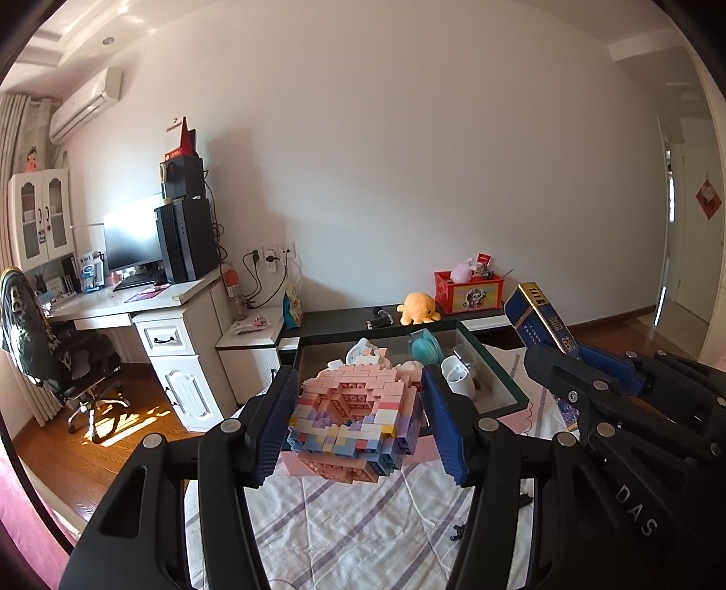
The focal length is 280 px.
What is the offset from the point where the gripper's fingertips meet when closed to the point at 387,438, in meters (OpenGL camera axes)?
(0.010, -0.009, 0.050)

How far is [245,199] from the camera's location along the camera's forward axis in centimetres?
130.3

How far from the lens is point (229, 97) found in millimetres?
1114

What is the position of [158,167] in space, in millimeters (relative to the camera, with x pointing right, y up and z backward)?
(-1158, 765, -1197)

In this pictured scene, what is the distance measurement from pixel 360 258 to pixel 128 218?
53.41 inches

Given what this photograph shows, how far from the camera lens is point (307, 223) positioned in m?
1.365

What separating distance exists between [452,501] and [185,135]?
1.515 meters

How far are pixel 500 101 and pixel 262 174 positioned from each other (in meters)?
1.430

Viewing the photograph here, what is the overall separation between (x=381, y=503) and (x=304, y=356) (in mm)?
275

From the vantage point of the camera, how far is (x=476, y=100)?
118.0 centimetres

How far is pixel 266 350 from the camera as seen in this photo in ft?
3.773

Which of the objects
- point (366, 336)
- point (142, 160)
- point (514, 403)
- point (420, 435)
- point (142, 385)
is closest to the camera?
point (420, 435)

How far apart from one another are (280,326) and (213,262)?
18.85 inches

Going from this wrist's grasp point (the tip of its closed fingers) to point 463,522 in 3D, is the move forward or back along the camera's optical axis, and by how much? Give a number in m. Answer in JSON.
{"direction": "forward", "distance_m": 0.055}

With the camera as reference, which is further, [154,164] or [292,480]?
[154,164]

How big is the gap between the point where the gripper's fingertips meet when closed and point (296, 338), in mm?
1150

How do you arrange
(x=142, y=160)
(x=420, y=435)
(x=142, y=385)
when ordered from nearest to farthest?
(x=420, y=435)
(x=142, y=160)
(x=142, y=385)

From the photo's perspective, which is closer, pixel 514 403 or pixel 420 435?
pixel 420 435

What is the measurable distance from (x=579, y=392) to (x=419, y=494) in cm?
21.9

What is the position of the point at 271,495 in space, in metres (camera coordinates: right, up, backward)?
(-0.090, -0.208, -0.232)

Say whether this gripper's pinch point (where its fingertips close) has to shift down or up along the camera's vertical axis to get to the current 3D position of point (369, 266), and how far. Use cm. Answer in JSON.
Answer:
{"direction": "up", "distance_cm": 20.1}

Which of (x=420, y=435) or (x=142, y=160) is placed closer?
(x=420, y=435)

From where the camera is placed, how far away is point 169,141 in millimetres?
949

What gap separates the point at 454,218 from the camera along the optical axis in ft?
4.567

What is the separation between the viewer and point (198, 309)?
103.5cm

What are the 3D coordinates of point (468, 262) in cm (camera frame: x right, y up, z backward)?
(56.7, 18.3, -133.9)

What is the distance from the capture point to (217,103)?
1.118 m
